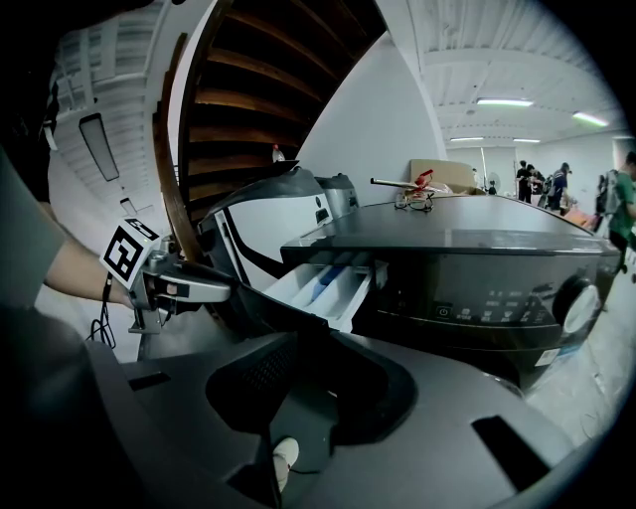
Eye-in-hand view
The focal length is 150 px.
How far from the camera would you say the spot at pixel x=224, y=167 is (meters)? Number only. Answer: 1.104
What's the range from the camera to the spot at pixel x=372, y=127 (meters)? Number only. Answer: 1.118
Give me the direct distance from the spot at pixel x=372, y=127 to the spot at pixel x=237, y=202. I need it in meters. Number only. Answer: 1.453
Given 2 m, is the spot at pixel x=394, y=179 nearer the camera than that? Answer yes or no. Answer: Yes.
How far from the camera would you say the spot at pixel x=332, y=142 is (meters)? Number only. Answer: 1.354
